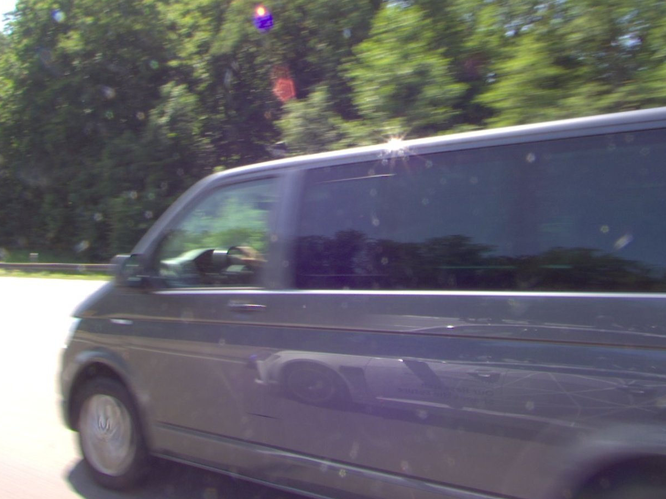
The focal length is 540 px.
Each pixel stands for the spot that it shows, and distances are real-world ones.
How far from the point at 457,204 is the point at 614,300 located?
0.67 metres

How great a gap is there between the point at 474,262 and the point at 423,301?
0.26 meters

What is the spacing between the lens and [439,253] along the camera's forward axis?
2235 mm

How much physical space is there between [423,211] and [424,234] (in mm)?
132

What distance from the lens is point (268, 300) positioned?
2.60m

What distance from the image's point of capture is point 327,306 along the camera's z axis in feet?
8.08

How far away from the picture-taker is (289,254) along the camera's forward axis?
2.68 metres

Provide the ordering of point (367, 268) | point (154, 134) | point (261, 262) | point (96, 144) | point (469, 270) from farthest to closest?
point (96, 144) > point (154, 134) > point (367, 268) > point (261, 262) > point (469, 270)

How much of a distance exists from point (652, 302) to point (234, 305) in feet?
6.14

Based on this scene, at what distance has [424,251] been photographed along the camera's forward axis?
2244 mm

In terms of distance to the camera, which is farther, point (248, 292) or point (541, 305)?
point (248, 292)

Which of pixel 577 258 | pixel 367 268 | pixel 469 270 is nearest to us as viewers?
pixel 577 258

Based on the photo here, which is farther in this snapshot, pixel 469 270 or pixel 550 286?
pixel 469 270

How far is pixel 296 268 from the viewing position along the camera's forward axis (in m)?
2.68

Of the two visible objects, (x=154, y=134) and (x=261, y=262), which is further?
(x=154, y=134)

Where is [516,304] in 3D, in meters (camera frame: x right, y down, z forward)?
(0.68, 0.19, 2.00)

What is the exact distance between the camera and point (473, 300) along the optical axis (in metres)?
2.13

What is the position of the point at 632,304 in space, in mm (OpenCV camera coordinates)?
(1010, 178, 1832)

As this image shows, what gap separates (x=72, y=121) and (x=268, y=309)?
47.2 m

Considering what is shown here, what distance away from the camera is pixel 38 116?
153ft

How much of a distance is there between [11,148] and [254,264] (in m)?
57.1

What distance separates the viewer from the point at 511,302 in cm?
201

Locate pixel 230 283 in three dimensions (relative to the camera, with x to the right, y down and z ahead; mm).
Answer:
(-533, 172, 2805)
